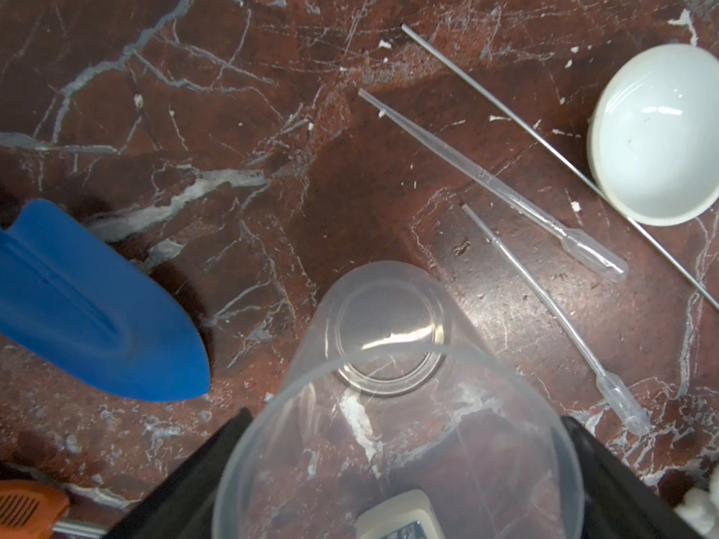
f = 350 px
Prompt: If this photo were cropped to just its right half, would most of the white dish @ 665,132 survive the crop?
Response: Yes.

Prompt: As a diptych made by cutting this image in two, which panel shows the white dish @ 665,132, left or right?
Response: Right.

